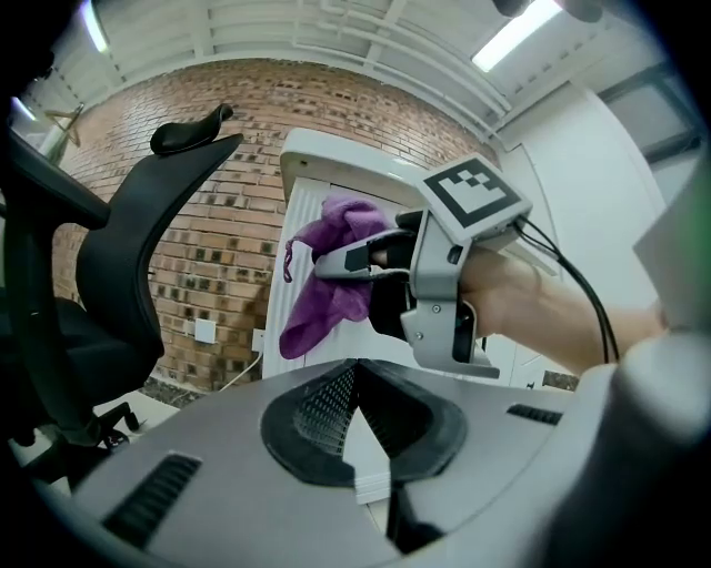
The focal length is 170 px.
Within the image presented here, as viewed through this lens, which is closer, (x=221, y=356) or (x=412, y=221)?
(x=412, y=221)

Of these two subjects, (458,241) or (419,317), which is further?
(419,317)

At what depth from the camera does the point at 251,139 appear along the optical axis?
0.620 m

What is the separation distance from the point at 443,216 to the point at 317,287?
133 mm

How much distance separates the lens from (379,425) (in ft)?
0.214

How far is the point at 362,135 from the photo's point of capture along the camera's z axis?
2.618 feet

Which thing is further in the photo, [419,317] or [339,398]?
[419,317]

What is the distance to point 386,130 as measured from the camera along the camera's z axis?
0.856m

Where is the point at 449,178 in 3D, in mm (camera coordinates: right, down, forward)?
(77, -85, 116)

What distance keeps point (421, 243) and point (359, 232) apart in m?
0.058

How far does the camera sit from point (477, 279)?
11.8 cm

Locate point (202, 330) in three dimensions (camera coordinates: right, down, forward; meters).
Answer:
(-0.607, 0.200, 0.515)

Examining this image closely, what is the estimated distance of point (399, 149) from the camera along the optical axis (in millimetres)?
866

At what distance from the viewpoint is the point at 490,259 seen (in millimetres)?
116

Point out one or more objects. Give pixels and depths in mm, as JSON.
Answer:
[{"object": "cloth", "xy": [321, 290], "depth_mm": 171}]

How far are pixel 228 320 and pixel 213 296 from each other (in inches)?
4.34

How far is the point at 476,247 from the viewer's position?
12.0 cm

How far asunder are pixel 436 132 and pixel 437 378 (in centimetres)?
167.8
